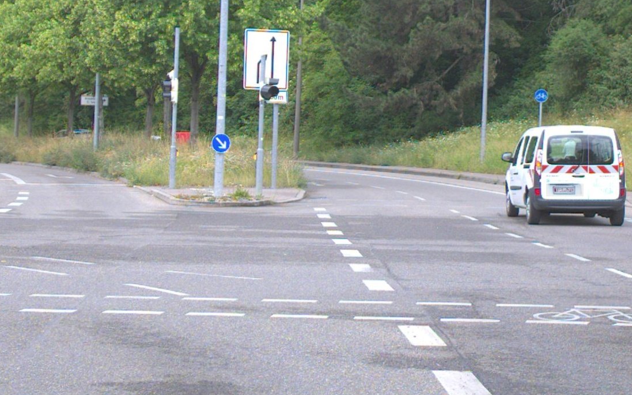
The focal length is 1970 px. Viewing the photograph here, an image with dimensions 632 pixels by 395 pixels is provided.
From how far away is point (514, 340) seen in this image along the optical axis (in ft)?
48.1

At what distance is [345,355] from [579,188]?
21.8m

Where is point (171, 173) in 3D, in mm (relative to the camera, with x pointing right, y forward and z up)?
(-4003, 54619, 680)

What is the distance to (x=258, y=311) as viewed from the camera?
16.8 meters

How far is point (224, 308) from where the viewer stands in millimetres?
16969

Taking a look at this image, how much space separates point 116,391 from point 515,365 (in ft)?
9.54

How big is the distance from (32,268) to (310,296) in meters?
4.77

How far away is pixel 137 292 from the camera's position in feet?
61.3

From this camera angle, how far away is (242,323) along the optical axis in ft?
51.5

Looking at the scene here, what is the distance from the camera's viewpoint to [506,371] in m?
12.7

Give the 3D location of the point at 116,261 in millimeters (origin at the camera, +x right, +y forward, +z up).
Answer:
(-2380, 23499, -756)

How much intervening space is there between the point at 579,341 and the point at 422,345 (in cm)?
128

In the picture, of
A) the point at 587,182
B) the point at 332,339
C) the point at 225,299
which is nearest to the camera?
the point at 332,339

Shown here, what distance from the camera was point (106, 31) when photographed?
233 ft

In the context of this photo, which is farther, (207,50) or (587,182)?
(207,50)

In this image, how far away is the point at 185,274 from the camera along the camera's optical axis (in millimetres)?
21413

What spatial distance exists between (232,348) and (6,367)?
193 cm

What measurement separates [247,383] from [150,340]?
98.6 inches

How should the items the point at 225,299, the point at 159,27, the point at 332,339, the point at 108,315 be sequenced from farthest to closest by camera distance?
the point at 159,27 → the point at 225,299 → the point at 108,315 → the point at 332,339

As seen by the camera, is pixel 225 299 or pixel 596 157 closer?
pixel 225 299

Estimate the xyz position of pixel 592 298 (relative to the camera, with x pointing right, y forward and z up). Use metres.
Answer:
(2.65, 18.91, -0.96)

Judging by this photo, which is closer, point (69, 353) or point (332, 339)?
point (69, 353)

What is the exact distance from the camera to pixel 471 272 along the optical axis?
2255 cm
